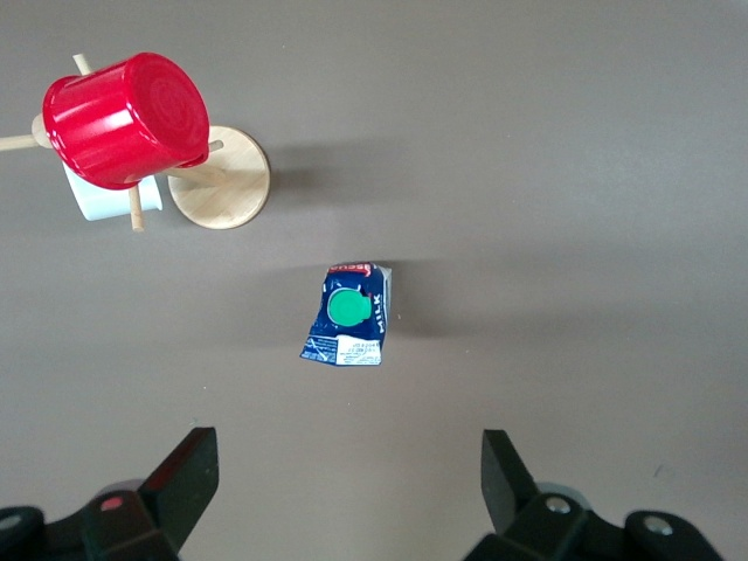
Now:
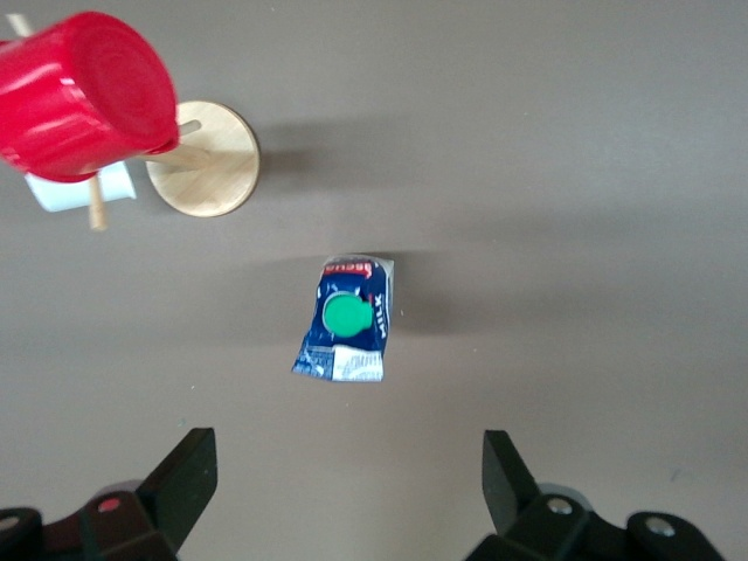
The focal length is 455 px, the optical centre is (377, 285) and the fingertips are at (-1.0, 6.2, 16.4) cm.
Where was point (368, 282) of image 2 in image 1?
[368, 280]
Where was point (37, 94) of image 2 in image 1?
[103, 116]
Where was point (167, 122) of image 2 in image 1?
[201, 139]
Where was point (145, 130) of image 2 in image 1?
[185, 145]
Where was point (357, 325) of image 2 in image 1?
[358, 316]
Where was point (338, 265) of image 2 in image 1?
[341, 266]
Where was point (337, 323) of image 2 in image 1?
[340, 314]
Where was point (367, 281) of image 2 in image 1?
[367, 279]
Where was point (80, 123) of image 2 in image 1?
[135, 139]
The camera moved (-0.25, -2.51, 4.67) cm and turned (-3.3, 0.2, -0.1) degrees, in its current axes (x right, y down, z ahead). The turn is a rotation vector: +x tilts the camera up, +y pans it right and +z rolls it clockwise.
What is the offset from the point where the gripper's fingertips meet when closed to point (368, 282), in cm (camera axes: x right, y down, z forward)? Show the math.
Same point in image 1: (368, 280)
Lens distortion: small
Corrected for the turn = (368, 280) rotated by (3.3, -0.2, 0.1) degrees = (366, 254)
Shift in y = 254 − 282 = -28 px
Pixels from centre = 254 − 285 = -31 px
Depth = (focal length × move down − pixels from centre × move ahead) ÷ shift = (455 × (-2.51) − (-31) × 4.67) ÷ (-28) = (-1142.05 − (-144.77)) ÷ (-28) = -997.28 ÷ (-28) = 35.6 cm
Right of the camera = (x − centre x) × depth ÷ focal length = (368 − 377) × 35.6 ÷ 455 = -0.7 cm
Down from the camera = (y − centre y) × depth ÷ focal length = (282 − 285) × 35.6 ÷ 455 = -0.2 cm
Offset = (right, down, depth) − fingertips = (-0.7, -0.2, 35.6) − (-1.0, 6.2, 16.4) = (0.3, -6.4, 19.2) cm
Would the fingertips close on that exact spot? no
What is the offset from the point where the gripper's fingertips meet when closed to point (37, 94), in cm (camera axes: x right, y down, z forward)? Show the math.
Same point in image 1: (103, 116)
Lens distortion: small
Corrected for the turn = (103, 116) rotated by (3.3, -0.2, 0.1) degrees = (95, 85)
Shift in x = 95 − 37 = 58 px
Pixels from centre = 95 − 377 = -282 px
Depth = (focal length × move right − pixels from centre × move ahead) ÷ shift = (455 × (-0.25) − (-282) × 4.67) ÷ 58 = (-113.75 − (-1316.94)) ÷ 58 = 1203.19 ÷ 58 = 20.7 cm
Right of the camera ≈ -15.6 cm
Down from the camera ≈ -8.8 cm
Offset = (right, down, depth) − fingertips = (-15.6, -8.8, 20.7) − (-1.0, 6.2, 16.4) = (-14.6, -15.0, 4.3) cm
Would the fingertips close on that exact spot? no
